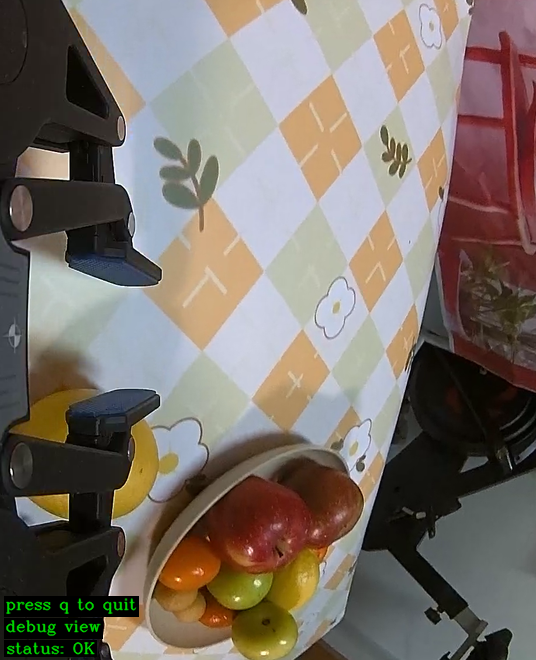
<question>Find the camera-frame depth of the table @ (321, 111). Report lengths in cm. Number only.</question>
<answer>22.6</answer>
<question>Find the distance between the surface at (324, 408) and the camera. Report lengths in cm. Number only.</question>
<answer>32.3</answer>
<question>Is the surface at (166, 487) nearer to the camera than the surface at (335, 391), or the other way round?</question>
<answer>surface at (166, 487)</answer>
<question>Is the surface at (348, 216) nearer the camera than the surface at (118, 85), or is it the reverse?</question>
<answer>surface at (118, 85)</answer>
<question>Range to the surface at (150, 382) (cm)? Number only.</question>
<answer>20.7</answer>
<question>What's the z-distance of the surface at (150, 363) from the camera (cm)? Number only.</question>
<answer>20.4</answer>
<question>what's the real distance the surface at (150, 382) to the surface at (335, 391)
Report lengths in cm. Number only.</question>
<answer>16.2</answer>
